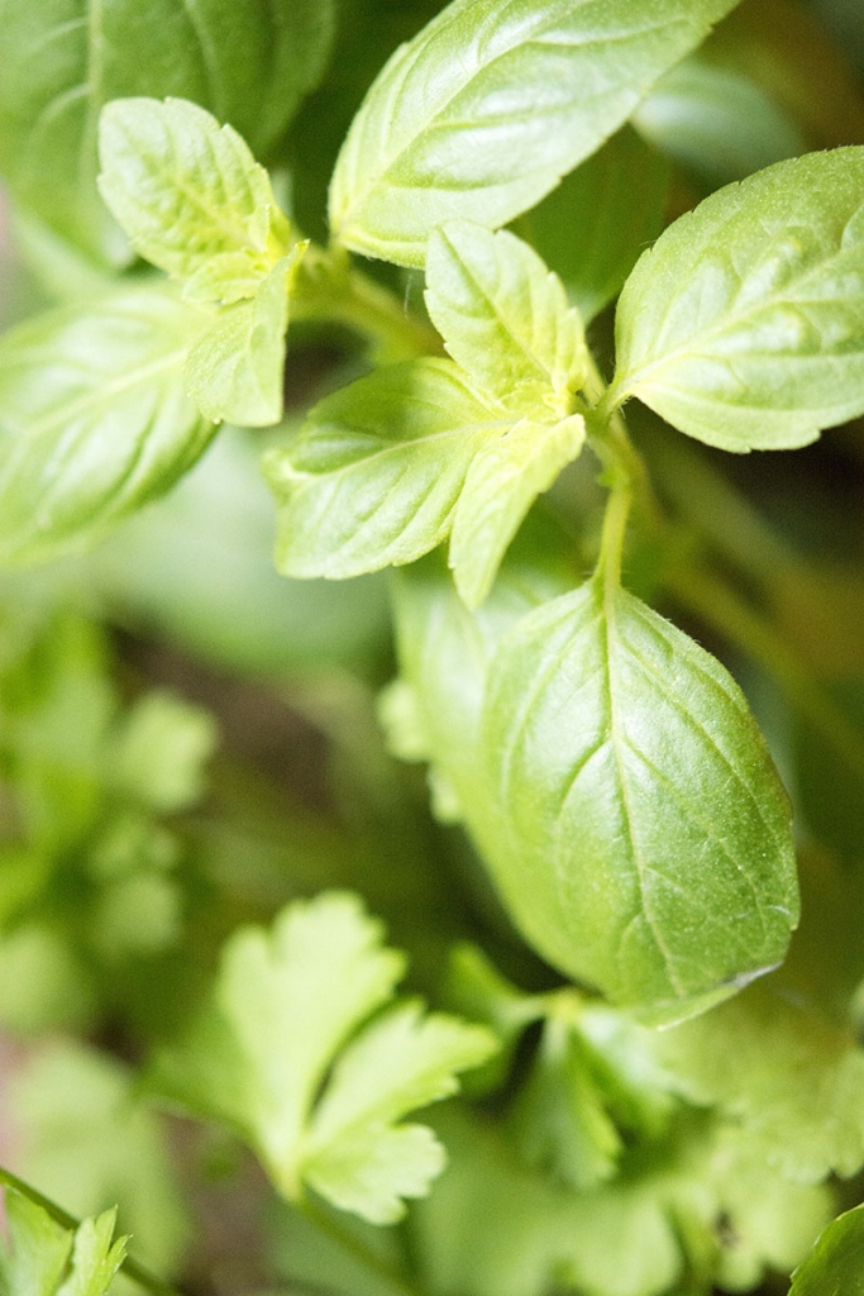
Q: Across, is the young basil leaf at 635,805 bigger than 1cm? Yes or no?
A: yes
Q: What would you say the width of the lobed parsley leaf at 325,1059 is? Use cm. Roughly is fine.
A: roughly 4cm
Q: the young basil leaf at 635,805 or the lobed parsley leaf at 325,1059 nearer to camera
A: The young basil leaf sits closer.
